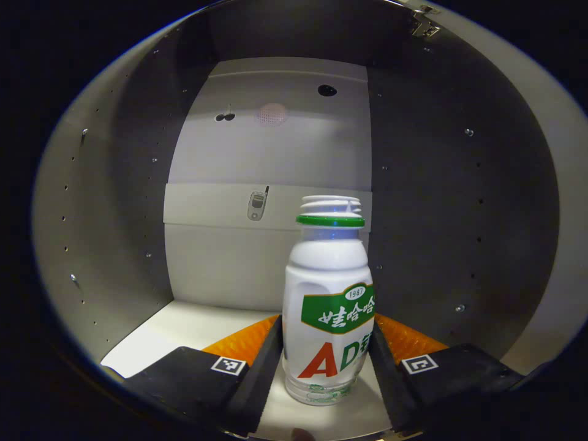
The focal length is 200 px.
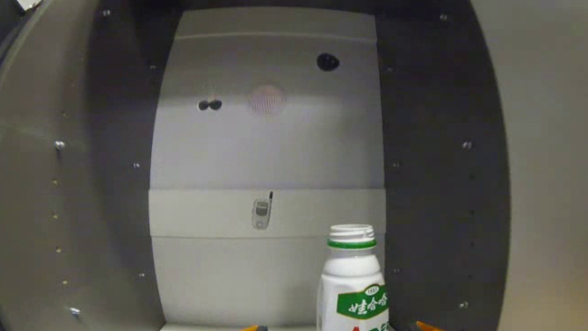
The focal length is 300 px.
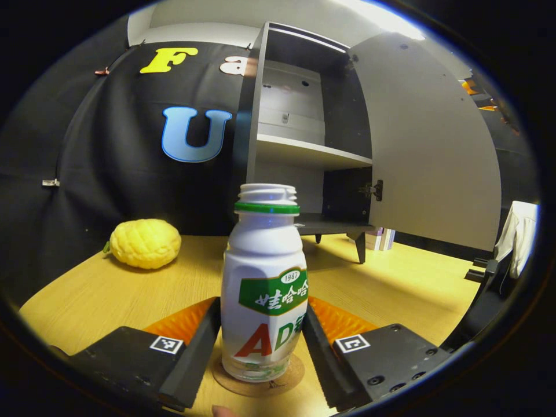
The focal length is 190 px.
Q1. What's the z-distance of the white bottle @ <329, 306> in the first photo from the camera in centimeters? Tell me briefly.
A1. Roughly 8.4 cm from the viewpoint.

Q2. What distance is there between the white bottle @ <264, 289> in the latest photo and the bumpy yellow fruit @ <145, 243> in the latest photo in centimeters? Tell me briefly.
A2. Looks like 35.3 cm.

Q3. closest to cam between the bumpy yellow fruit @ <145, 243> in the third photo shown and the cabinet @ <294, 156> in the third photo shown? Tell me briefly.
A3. I'd say the bumpy yellow fruit.

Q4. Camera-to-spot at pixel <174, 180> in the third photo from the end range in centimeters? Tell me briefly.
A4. 29.2 cm from the camera.

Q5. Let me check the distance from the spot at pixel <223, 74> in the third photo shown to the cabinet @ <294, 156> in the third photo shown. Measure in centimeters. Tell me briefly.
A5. About 75.3 cm.

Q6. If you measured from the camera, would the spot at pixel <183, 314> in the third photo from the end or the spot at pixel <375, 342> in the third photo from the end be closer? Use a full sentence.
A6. The spot at pixel <375, 342> in the third photo from the end is in front.

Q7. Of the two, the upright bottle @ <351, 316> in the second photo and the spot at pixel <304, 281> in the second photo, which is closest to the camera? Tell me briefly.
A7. The upright bottle @ <351, 316> in the second photo.

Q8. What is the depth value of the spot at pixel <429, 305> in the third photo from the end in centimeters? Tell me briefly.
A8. I'd say 12.9 cm.

